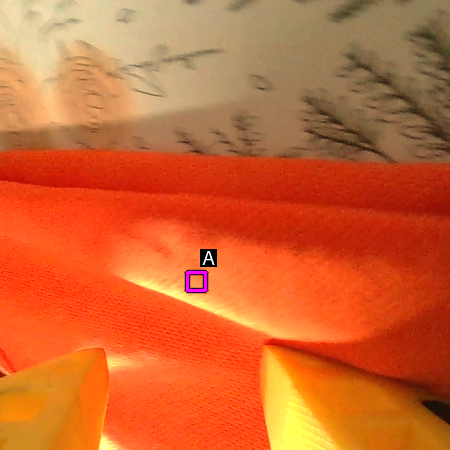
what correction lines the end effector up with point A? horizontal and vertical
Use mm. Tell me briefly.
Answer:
Just 3 mm right and 23 mm up.
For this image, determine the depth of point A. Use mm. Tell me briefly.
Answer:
That's 87 mm.
